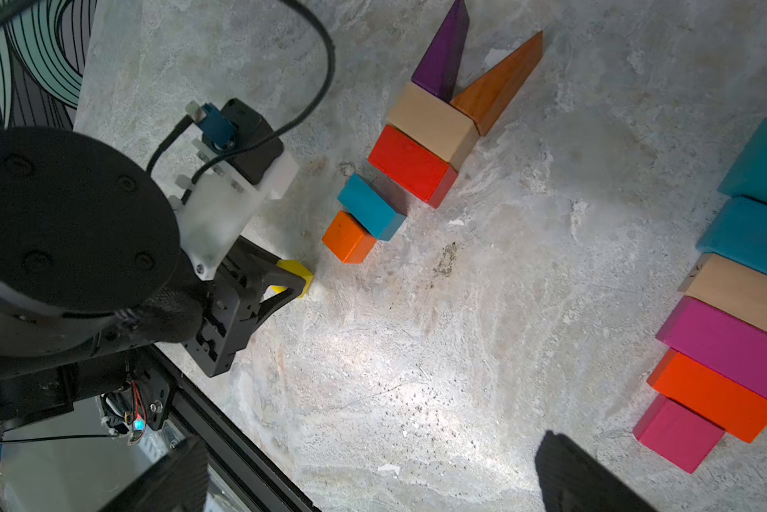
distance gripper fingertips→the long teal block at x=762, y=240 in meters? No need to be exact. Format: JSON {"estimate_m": 0.23}
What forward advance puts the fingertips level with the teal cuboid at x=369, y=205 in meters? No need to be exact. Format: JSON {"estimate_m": 0.20}
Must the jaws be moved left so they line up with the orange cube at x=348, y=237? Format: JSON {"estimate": true}
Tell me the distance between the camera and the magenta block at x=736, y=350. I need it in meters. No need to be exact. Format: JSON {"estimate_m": 0.18}
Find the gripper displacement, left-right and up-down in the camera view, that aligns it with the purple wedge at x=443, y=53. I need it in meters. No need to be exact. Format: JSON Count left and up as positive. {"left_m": -0.05, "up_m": 0.12}
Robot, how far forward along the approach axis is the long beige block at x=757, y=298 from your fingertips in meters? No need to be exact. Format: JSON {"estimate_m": 0.10}
